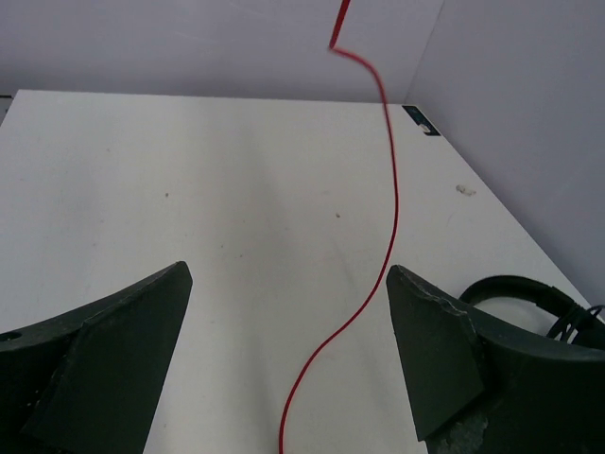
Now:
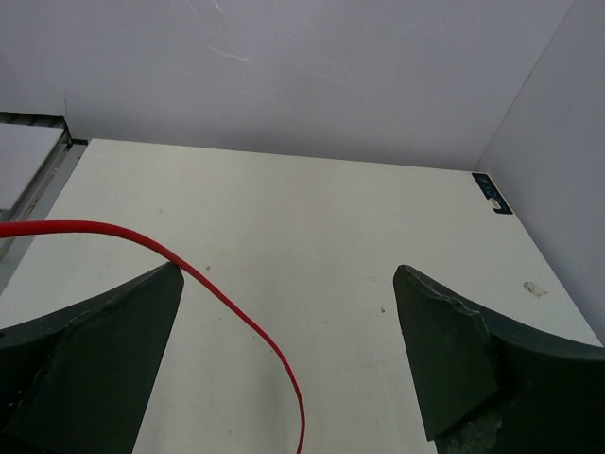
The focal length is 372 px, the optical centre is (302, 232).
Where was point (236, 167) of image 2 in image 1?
[180, 110]
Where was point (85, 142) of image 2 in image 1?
[10, 96]
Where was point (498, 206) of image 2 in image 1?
[428, 130]
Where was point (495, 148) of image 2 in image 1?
[420, 81]
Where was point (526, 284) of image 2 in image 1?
[457, 187]
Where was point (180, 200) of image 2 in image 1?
[127, 141]
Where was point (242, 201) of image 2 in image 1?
[191, 138]
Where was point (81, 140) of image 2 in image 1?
[6, 95]
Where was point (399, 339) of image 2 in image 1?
[356, 236]
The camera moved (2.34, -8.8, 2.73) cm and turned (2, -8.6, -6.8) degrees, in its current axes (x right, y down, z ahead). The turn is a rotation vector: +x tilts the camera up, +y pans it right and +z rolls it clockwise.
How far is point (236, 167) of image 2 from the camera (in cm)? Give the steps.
In image 1: (180, 110)
Lens distortion: small
With the camera's turn undone = (180, 110) rotated by (-2, 8.6, 6.8) degrees = (254, 118)
Disparity in y = 118 − 167 = -49 px
Pixels from centre = 118 − 232 = -114 px
Depth = (focal length × move down − pixels from centre × move ahead) / disparity = (372 × (-8.8) − (-114) × 2.73) / (-49) = (-3273.6 − (-311.22)) / (-49) = -2962.38 / (-49) = 60.5 cm
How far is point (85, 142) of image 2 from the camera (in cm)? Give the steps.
In image 1: (10, 96)
Lens distortion: small
With the camera's turn undone = (10, 96) rotated by (-2, 8.6, 6.8) degrees = (109, 95)
Disparity in y = 95 − 142 = -47 px
Pixels from centre = 95 − 232 = -137 px
Depth = (focal length × move down − pixels from centre × move ahead) / disparity = (372 × (-8.8) − (-137) × 2.73) / (-47) = (-3273.6 − (-374.01)) / (-47) = -2899.59 / (-47) = 61.7 cm
